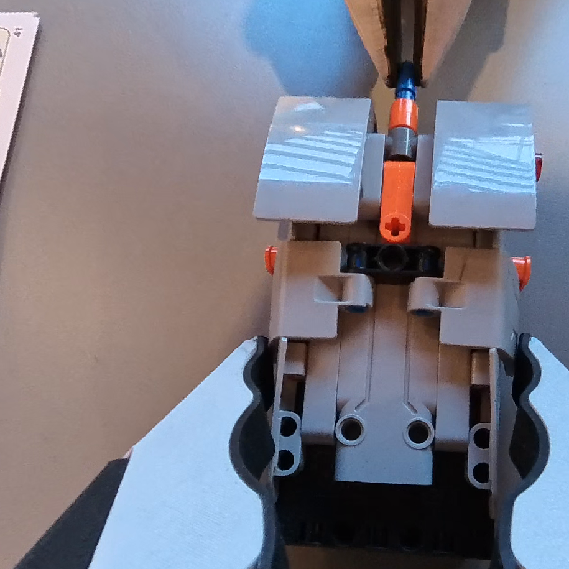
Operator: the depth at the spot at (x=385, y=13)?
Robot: I'd estimate 139 millimeters.
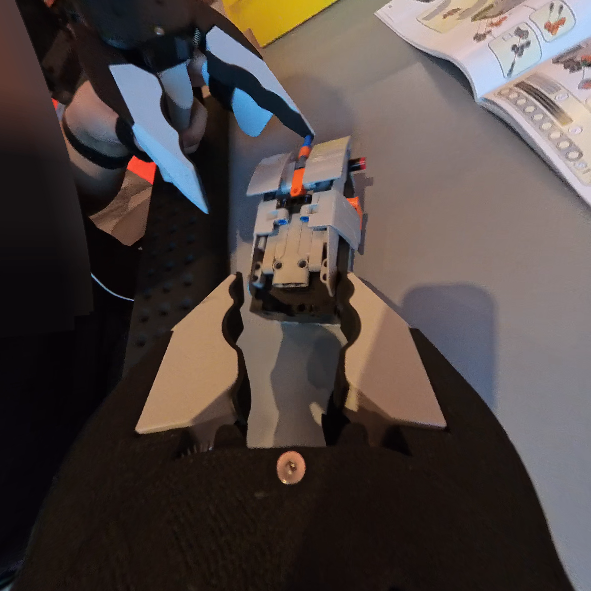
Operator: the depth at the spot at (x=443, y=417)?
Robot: I'd estimate 63 millimeters.
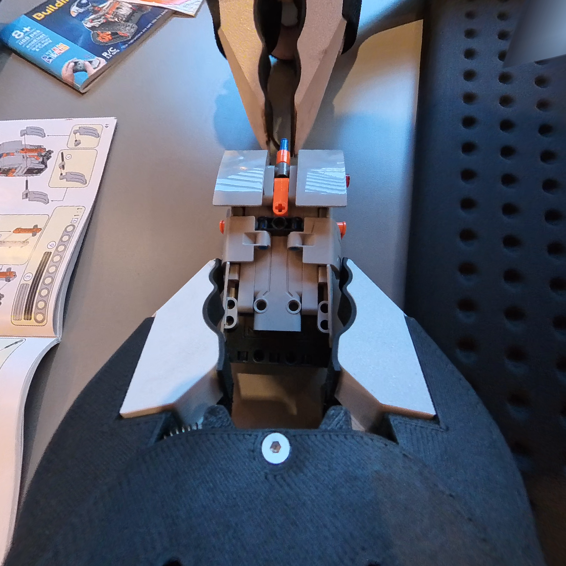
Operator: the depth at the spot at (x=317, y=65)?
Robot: I'd estimate 124 millimeters.
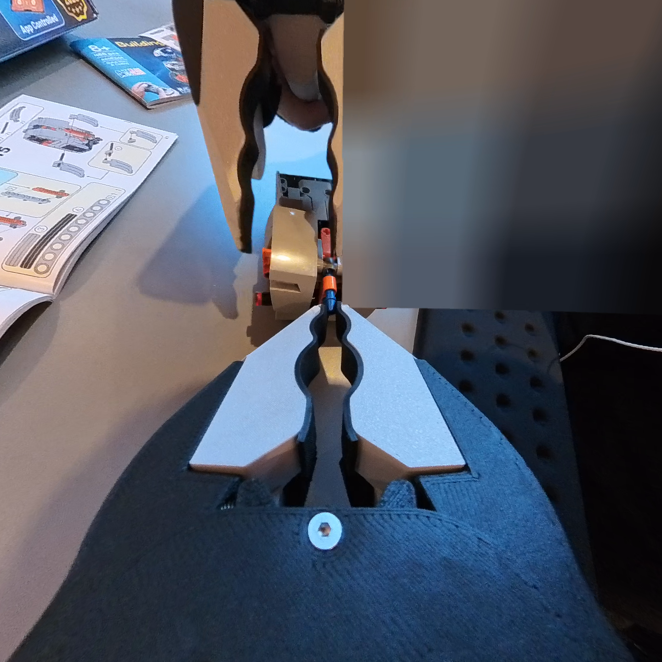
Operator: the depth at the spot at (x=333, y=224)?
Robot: I'd estimate 141 millimeters.
